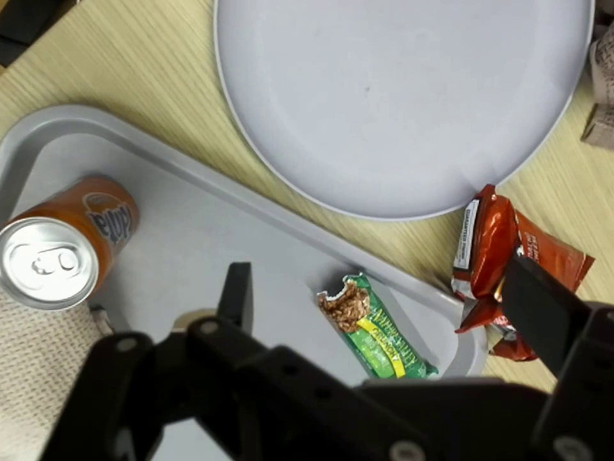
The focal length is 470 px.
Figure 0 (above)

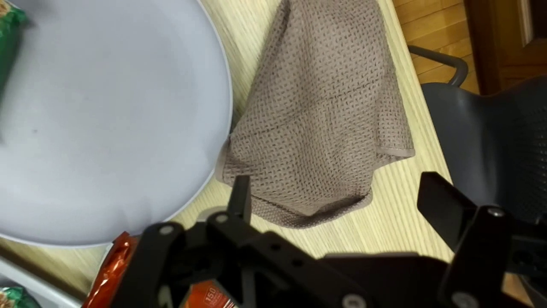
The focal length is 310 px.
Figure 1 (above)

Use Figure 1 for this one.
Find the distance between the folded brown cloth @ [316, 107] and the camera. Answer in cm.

26.0

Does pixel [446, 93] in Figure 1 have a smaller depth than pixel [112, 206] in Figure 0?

nope

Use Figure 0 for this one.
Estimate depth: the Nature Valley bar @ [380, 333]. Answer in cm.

37.6

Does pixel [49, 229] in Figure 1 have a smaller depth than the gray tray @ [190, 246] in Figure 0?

yep

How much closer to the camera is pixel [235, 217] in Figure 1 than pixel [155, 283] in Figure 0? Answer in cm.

24.9

